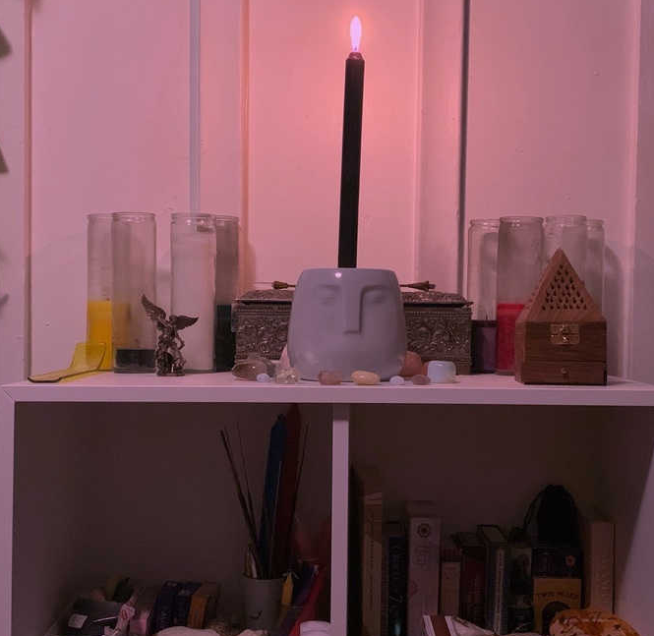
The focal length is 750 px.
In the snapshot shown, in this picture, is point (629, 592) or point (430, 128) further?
point (430, 128)

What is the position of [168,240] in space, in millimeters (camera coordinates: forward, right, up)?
(1079, -226, 111)

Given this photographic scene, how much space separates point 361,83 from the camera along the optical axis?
82 centimetres

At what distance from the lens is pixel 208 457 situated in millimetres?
1065

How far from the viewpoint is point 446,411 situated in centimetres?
106

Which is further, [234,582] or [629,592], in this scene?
[234,582]

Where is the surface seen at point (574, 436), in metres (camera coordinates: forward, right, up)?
(1.05, 0.35, -0.17)

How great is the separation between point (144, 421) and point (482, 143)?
0.63 m

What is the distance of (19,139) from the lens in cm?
106

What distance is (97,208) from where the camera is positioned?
1077 mm

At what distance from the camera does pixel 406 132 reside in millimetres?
1112

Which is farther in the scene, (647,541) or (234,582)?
(234,582)

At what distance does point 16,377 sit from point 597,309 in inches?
30.5

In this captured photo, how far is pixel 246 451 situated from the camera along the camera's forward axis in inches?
41.9

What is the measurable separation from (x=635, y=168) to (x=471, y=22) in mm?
316

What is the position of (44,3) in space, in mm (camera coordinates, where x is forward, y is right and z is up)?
(1086, -400, 446)

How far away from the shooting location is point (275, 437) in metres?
0.95

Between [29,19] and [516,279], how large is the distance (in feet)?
2.52

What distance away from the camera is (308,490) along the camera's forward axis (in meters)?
1.05

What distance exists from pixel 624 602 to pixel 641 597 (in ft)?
0.18

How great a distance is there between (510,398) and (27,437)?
0.52 m
